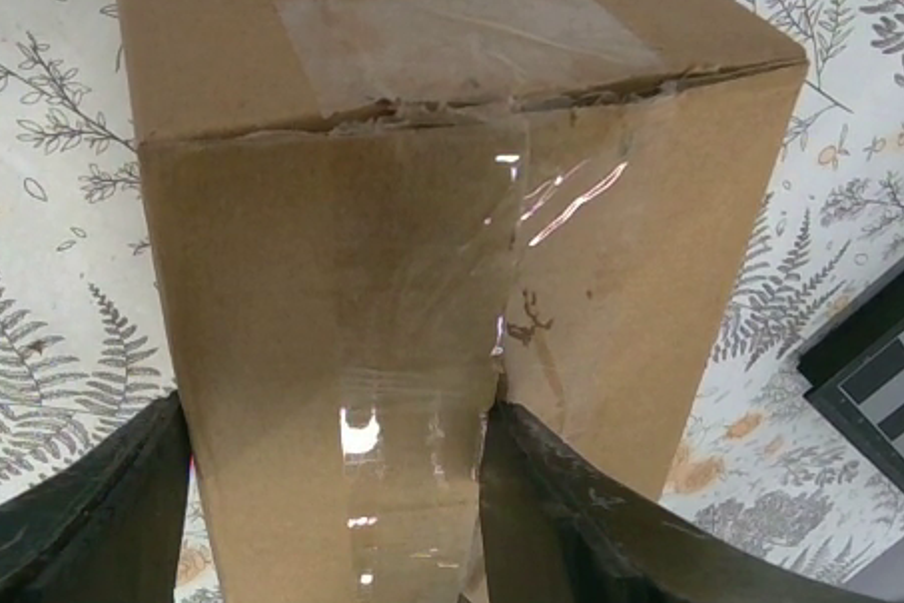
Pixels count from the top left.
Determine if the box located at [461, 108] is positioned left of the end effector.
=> No.
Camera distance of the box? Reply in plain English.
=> Around 10.6 cm.
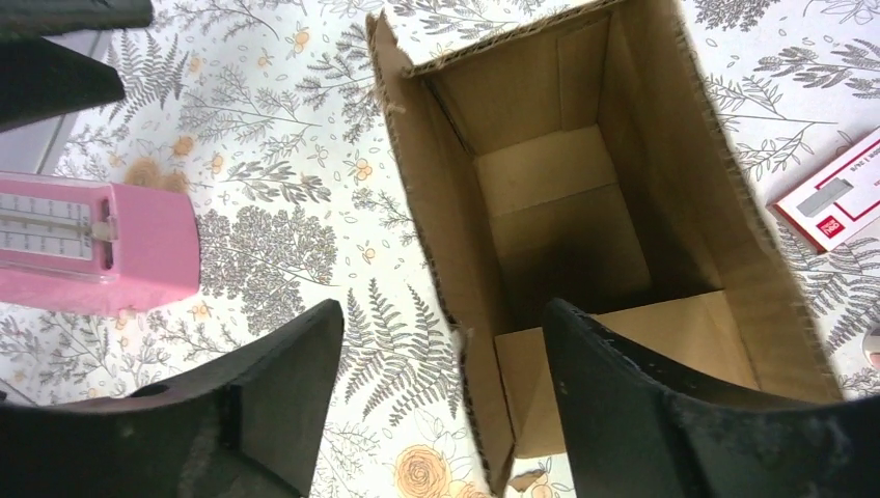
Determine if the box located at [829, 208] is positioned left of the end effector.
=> No.
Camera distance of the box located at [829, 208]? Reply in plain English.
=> Around 25.3 cm.
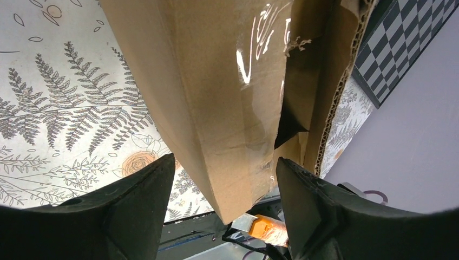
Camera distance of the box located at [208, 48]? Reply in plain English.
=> Around 8.3 cm.
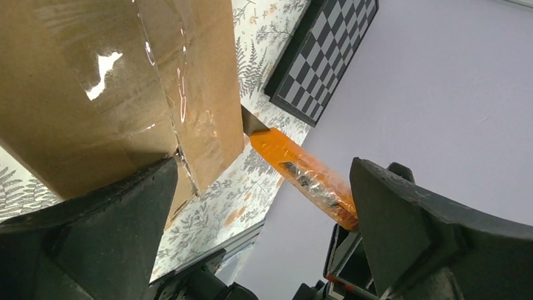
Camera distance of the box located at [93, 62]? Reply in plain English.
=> Around 9.2 cm.
